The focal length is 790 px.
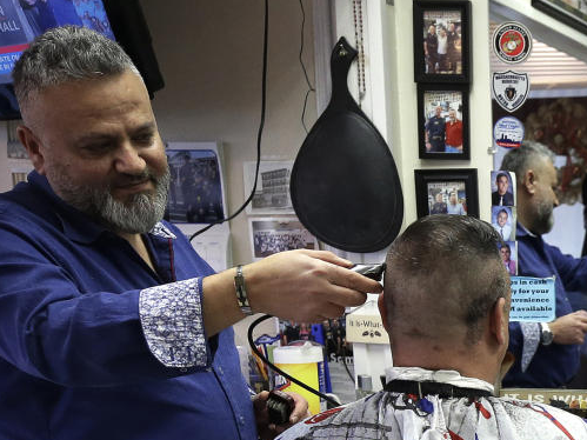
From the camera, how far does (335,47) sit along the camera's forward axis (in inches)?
85.4

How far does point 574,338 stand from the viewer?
2.29 m

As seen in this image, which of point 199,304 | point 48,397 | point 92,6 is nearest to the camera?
point 199,304

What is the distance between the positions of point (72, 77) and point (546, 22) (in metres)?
1.49

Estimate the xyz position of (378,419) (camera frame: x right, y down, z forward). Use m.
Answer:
(0.13, 0.31, 1.22)

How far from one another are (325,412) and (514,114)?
4.10 ft

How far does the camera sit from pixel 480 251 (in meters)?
1.19

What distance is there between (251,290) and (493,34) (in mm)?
1439

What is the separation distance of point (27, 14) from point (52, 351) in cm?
133

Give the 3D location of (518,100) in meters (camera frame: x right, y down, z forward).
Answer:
(0.63, -0.33, 2.23)

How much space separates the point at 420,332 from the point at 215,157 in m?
1.38

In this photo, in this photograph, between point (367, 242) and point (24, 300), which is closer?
point (24, 300)

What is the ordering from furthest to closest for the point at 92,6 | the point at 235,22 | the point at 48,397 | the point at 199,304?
the point at 235,22
the point at 92,6
the point at 48,397
the point at 199,304

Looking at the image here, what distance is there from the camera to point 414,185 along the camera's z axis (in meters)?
2.26

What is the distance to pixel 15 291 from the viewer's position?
111 cm

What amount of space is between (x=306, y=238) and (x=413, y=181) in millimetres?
409

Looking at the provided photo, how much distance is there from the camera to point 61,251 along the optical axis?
1.30m

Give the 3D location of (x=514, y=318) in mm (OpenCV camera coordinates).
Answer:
(634, 282, 2296)

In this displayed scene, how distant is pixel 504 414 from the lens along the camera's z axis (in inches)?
47.1

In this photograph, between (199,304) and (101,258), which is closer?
(199,304)

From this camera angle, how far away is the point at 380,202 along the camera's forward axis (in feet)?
7.12

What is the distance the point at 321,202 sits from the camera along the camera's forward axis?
87.6 inches
